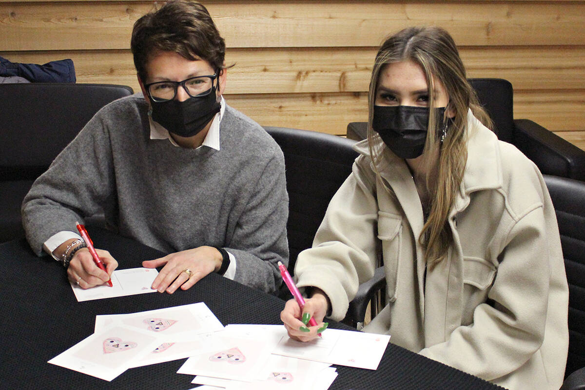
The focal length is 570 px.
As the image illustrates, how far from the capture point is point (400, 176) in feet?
4.50

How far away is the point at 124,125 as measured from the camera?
5.79ft

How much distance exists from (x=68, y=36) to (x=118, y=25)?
285 mm

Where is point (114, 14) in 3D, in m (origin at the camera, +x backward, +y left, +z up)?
(-3.21, 1.01, 1.02)

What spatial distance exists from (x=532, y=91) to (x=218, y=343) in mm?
3339

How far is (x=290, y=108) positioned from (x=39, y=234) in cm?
220

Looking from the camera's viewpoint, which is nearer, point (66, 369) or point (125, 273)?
point (66, 369)

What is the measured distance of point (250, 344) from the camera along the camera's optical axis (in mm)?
1079

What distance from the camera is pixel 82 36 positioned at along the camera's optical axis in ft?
10.6

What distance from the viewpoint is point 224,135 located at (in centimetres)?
172

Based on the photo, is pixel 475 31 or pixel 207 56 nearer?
pixel 207 56

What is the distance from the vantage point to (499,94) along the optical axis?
3.22m

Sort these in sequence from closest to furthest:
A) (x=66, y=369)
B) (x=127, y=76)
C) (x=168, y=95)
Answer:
(x=66, y=369), (x=168, y=95), (x=127, y=76)

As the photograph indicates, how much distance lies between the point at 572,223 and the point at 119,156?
1272mm

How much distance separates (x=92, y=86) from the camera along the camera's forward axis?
282 centimetres

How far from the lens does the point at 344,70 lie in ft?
11.6

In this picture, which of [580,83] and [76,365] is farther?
[580,83]

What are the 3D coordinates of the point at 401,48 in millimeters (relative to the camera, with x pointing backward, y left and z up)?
(-1293, -250, 333)

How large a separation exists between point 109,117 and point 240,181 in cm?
47

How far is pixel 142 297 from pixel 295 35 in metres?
2.44

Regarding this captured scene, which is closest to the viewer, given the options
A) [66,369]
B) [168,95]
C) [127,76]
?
[66,369]

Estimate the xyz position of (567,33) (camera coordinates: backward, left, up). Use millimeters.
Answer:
(-3654, -1774, 1042)

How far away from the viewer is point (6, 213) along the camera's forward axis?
95.3 inches
